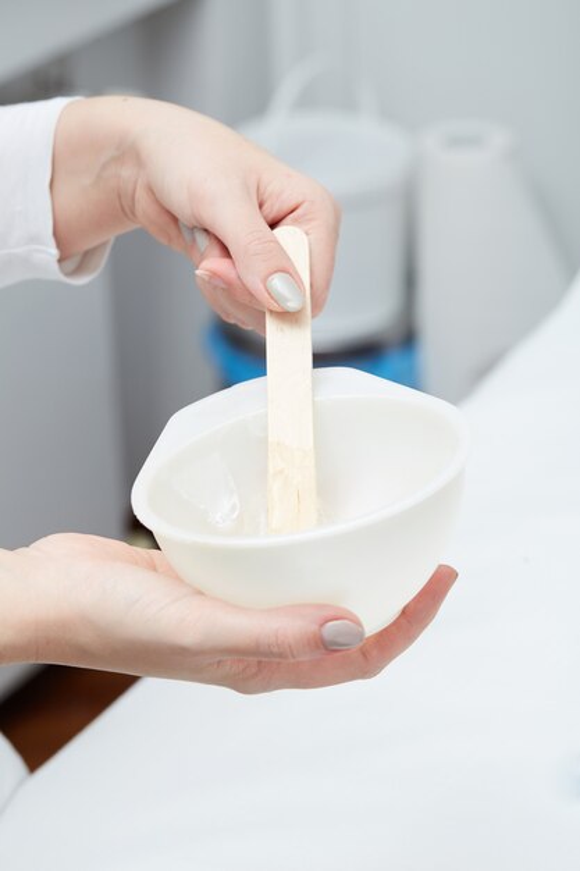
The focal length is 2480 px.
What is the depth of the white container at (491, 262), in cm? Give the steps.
Edges: (465, 120), (463, 398)
True size: about 22.2 cm
Size in the image = sqrt((465 - 463)^2 + (398 - 120)^2) = 278 px
Depth = focal length * true size / size in the image = 2480 * 22.2 / 278 = 198.0 cm
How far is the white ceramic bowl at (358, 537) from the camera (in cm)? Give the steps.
Edges: (131, 501), (460, 501)
True size: about 12.6 cm
Size in the image = 460 - 131 = 329 px
Depth = focal length * true size / size in the image = 2480 * 12.6 / 329 = 95.0 cm
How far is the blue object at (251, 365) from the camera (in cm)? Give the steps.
Edges: (210, 353), (417, 355)
True size: about 17.1 cm
Size in the image = sqrt((417 - 210)^2 + (355 - 353)^2) = 207 px
Depth = focal length * true size / size in the image = 2480 * 17.1 / 207 = 204.9 cm
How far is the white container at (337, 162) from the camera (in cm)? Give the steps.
Edges: (304, 61), (398, 340)
True size: about 23.9 cm
Size in the image = sqrt((398 - 304)^2 + (340 - 61)^2) = 294 px
Depth = focal length * true size / size in the image = 2480 * 23.9 / 294 = 201.6 cm
